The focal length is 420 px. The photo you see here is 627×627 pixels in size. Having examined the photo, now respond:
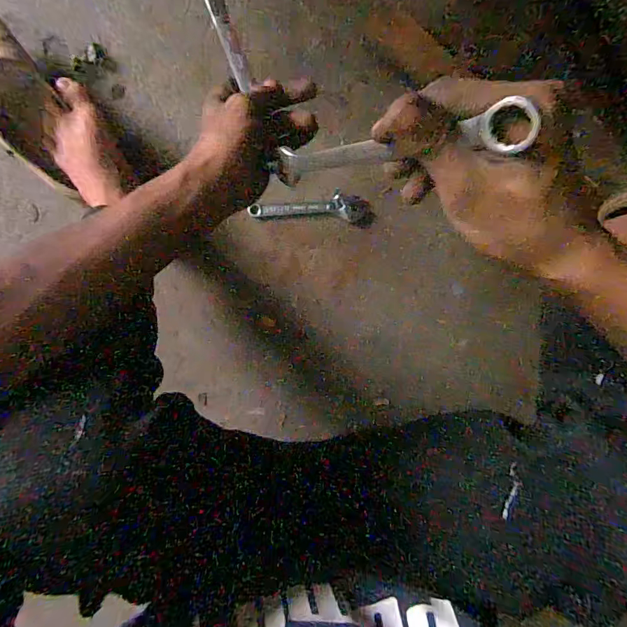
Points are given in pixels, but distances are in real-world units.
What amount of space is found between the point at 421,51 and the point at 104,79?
40.0cm

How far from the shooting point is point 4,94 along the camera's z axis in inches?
18.28

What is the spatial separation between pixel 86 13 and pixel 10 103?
0.578 ft

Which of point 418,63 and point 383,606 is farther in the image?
point 418,63

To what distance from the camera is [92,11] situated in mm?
545

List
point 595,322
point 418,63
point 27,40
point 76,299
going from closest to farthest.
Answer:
point 76,299, point 595,322, point 418,63, point 27,40

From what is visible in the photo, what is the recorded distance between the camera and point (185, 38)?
0.556 meters

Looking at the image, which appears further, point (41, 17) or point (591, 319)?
point (41, 17)

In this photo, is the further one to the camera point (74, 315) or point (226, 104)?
point (226, 104)

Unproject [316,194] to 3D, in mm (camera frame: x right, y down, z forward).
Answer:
(4, -160, 562)

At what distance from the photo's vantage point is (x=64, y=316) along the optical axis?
253mm

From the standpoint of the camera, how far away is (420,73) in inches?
16.96

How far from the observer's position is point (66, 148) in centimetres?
48.5

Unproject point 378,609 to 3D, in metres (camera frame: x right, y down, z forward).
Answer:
(0.048, 0.218, 0.309)

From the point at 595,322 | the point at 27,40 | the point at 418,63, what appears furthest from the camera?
the point at 27,40

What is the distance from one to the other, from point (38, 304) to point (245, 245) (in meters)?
0.349

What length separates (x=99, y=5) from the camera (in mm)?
546

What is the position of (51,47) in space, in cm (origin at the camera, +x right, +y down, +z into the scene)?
(-33.3, -33.8, 53.3)

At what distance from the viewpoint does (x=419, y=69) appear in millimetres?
431

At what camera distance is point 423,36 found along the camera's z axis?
417 mm

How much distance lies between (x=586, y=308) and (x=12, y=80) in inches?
23.79

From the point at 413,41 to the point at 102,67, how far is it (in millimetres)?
394

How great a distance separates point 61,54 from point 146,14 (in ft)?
0.398
